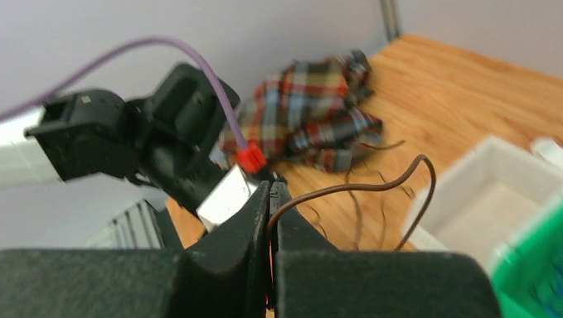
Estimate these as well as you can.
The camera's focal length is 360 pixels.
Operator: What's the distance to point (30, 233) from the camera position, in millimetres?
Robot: About 718 mm from the camera.
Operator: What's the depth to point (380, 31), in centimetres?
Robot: Point (380, 31) sits about 88.4 cm away.
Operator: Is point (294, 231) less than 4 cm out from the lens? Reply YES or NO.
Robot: NO
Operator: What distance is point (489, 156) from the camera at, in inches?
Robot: Estimated at 19.2 in.
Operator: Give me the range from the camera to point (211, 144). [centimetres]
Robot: I'd say 34.7 cm.
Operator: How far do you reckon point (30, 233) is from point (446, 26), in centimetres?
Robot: That's roughly 96.0 cm.
